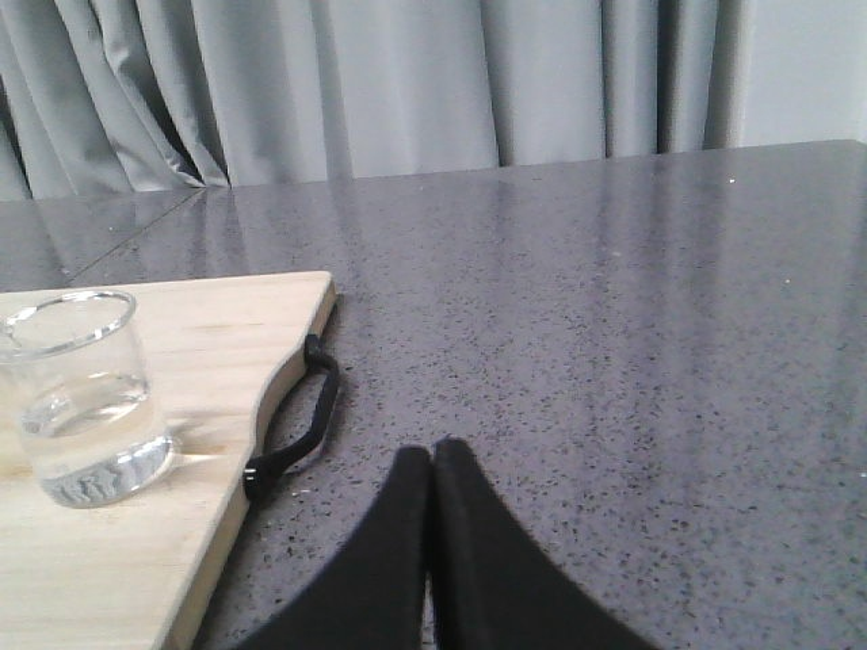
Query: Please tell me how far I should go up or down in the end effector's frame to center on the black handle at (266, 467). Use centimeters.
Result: 6.8 down
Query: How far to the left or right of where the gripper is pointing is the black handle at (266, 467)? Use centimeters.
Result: 6.2 left
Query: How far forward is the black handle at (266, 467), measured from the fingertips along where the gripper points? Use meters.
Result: 0.109
